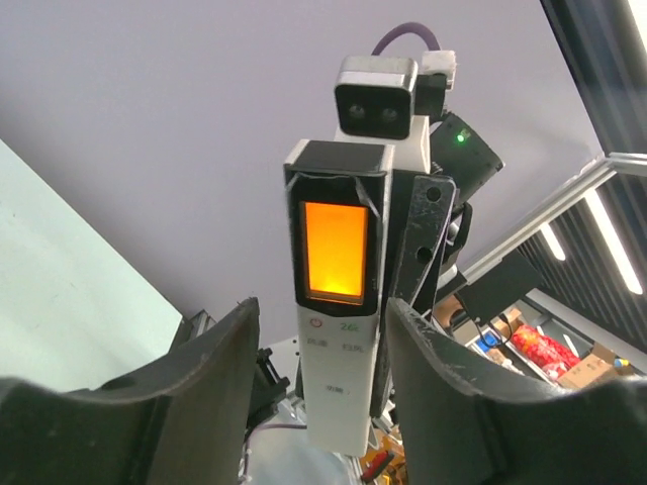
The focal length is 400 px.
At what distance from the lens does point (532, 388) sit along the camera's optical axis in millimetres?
67

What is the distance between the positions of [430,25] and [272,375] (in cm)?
66.8

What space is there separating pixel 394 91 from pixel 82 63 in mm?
672

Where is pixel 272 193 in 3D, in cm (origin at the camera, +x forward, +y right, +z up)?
(78.1, -10.8, 10.3)

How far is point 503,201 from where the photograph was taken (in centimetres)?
87.5

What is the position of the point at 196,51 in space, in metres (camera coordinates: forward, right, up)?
(0.676, -0.225, 0.336)

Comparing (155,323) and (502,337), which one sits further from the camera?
(502,337)

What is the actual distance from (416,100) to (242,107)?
0.573 meters

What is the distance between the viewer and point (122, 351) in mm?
541

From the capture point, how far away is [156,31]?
0.658 meters

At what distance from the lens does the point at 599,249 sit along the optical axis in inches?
136.10

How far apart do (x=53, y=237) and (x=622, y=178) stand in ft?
10.582

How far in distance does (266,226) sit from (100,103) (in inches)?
14.25

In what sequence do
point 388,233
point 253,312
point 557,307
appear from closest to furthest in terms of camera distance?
point 253,312
point 388,233
point 557,307

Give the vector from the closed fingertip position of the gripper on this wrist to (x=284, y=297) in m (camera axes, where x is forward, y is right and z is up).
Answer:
(0.712, -0.091, -0.096)

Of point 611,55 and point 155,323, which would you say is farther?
point 611,55

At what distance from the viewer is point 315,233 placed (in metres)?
0.131

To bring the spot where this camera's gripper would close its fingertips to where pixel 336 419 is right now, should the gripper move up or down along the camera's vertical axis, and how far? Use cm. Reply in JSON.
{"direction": "down", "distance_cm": 6.4}

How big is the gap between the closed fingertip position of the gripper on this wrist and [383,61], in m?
0.137

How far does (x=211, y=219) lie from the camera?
775 millimetres

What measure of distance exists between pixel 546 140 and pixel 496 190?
14.9 cm

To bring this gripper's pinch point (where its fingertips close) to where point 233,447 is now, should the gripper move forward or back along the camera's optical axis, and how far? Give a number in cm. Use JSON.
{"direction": "back", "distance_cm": 5.3}

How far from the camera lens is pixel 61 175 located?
0.698 m

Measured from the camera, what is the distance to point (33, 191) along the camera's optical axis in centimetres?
59.6

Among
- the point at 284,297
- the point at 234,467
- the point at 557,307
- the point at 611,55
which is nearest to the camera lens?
the point at 234,467

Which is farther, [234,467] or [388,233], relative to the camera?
[388,233]

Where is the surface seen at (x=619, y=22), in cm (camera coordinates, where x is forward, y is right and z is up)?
(197.7, 147.2, 112.4)
